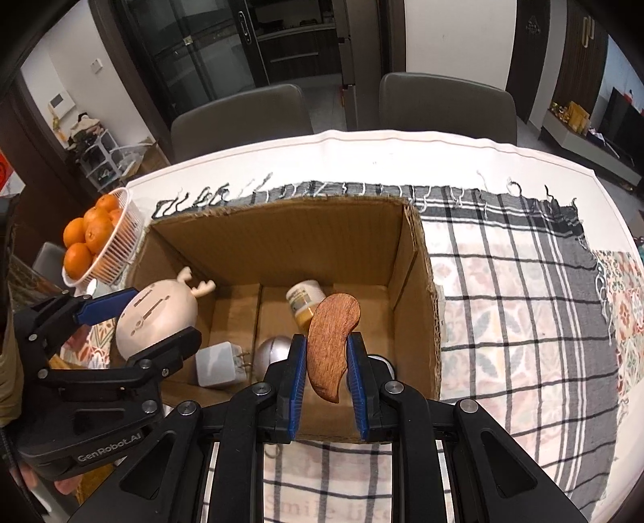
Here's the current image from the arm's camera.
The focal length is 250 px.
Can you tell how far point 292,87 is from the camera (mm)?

403 mm.

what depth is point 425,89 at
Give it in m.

0.401 m.

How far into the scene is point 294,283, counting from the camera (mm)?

286 mm.

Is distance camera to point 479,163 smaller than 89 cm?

Yep.

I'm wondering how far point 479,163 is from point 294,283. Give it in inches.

16.2 in.

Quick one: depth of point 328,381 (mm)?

105 mm.

